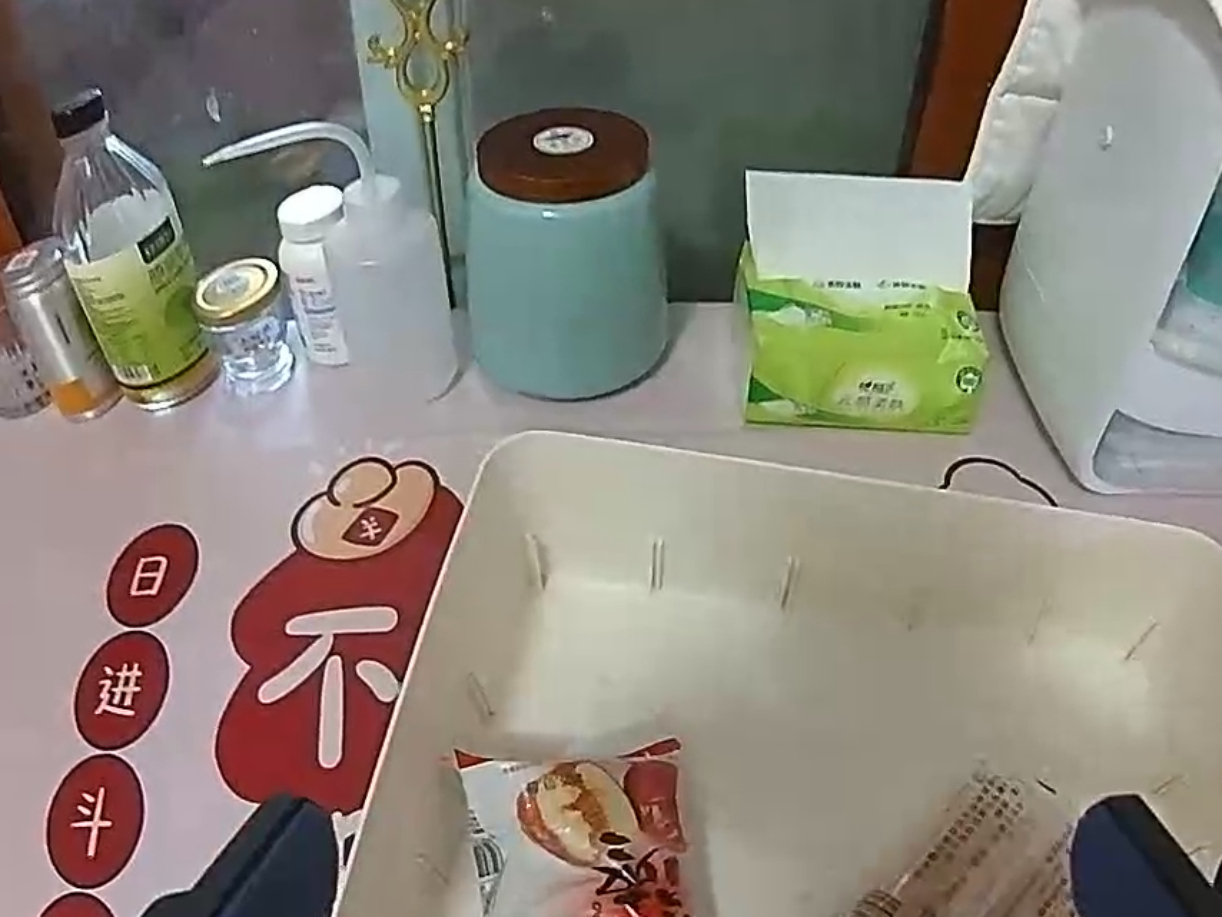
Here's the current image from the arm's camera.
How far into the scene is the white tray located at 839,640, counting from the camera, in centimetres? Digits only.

37.8

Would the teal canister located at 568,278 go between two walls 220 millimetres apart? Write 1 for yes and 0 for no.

1

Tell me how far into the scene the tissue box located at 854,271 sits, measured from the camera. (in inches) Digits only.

17.0

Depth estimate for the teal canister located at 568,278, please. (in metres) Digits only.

0.401

